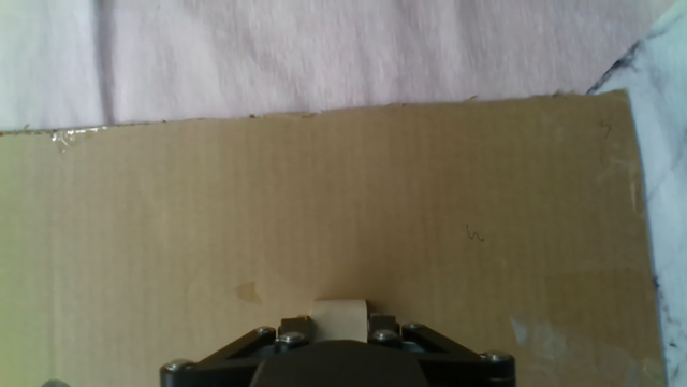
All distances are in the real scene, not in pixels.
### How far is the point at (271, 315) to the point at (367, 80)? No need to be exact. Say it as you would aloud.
fifteen centimetres

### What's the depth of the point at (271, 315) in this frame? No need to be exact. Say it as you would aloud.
twenty-eight centimetres

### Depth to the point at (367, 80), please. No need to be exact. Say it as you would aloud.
thirty centimetres

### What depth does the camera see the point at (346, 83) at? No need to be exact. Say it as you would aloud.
thirty centimetres

